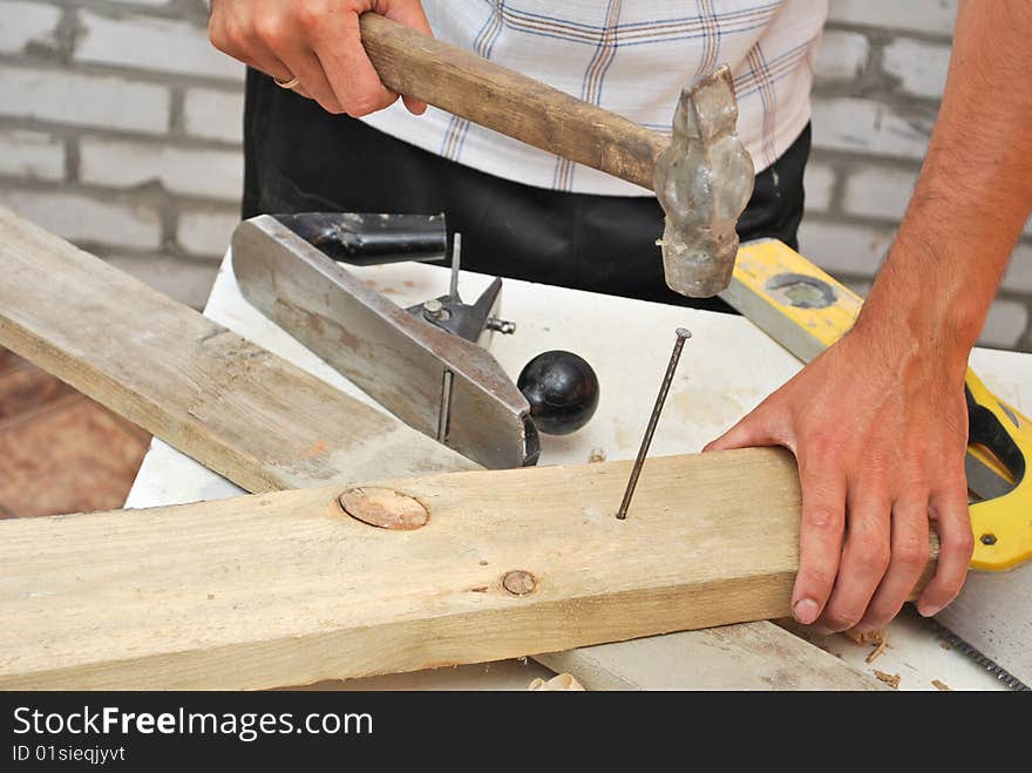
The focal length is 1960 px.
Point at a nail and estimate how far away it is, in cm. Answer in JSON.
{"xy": [652, 419], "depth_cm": 102.7}
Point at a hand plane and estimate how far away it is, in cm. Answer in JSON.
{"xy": [408, 339], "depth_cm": 114.1}
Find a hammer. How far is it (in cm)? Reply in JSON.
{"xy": [599, 140], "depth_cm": 99.2}
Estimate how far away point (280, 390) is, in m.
1.12
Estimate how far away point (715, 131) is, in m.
0.91
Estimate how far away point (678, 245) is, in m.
0.95
